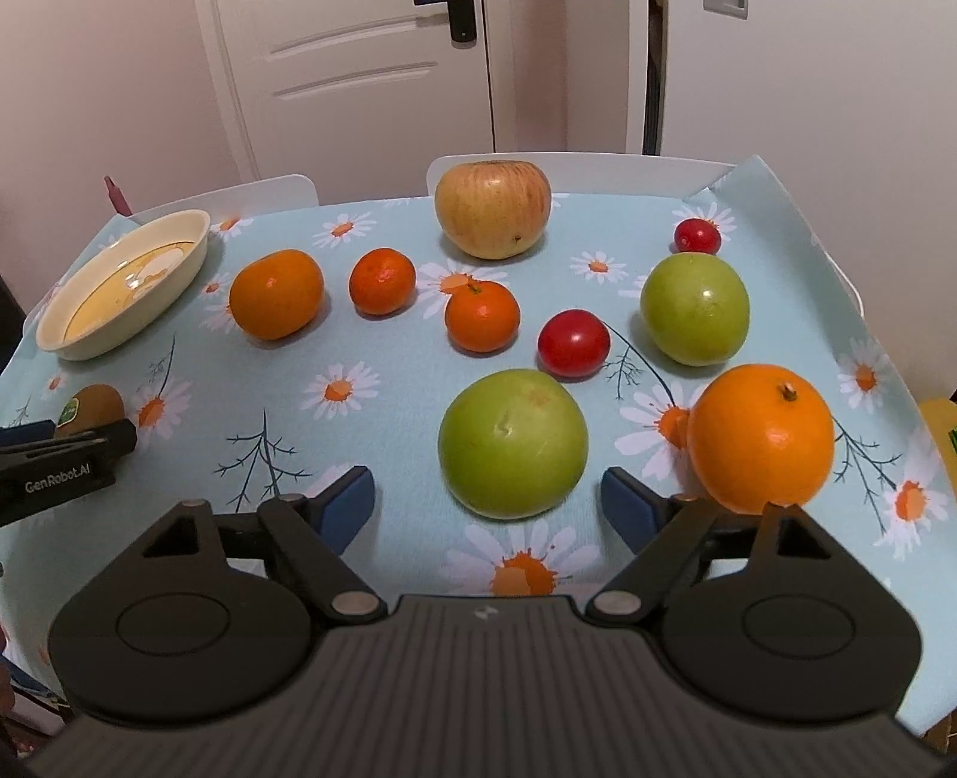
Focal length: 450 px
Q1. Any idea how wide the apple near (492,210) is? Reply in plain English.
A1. From the image, the width of the apple near (492,210) is estimated at 7.1 centimeters.

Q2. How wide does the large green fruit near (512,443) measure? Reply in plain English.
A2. The width across the large green fruit near (512,443) works out to 5.2 centimeters.

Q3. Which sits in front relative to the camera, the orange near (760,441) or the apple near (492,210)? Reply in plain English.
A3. Of the orange near (760,441) and the apple near (492,210), the camera is closer to the orange.

